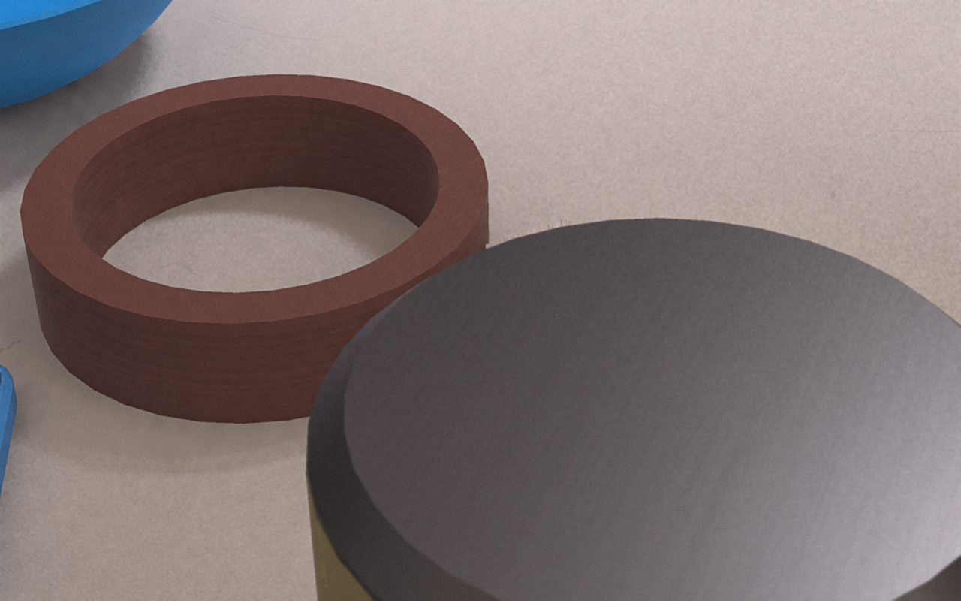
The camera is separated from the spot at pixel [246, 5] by fifty centimetres.
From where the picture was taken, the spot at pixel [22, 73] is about forty-two centimetres away.
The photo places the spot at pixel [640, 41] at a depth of forty-eight centimetres.
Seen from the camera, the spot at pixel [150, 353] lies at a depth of thirty-five centimetres.
